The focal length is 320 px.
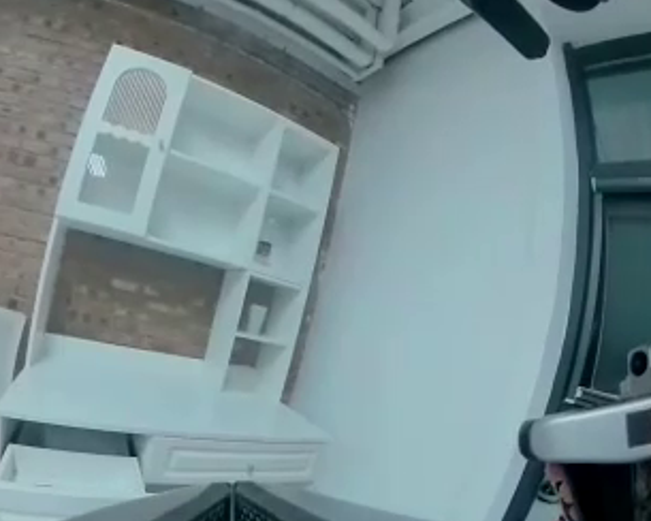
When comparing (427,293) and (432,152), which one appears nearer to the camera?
(427,293)

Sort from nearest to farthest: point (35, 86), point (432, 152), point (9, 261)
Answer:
point (9, 261) → point (35, 86) → point (432, 152)

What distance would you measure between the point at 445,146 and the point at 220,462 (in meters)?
1.56

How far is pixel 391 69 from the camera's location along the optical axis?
1925mm

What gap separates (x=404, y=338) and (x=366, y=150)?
1.08 meters

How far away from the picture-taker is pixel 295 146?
1470 mm

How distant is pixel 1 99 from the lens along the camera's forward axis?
0.86 m

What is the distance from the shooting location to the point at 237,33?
1.57 meters

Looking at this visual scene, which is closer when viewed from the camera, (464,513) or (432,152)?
(464,513)

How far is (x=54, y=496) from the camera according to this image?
0.30 meters

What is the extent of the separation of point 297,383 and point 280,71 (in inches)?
66.87

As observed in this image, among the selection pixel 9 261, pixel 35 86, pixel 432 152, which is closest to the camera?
pixel 9 261

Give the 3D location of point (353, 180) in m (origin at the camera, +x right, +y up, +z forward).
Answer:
(0.159, 0.445, 1.874)

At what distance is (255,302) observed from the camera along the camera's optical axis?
1.42 metres

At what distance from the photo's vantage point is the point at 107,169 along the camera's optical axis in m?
0.89

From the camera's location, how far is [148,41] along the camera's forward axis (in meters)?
1.28

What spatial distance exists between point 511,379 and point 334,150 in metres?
1.15

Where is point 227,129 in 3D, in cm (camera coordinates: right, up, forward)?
(-40.9, 60.1, 139.8)

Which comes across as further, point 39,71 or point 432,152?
point 432,152

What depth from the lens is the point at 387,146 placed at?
5.806ft

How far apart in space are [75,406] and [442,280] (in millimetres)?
1332

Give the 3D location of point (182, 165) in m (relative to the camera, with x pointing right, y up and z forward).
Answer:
(-0.504, 0.369, 1.119)

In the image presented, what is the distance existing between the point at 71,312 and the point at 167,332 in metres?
0.42
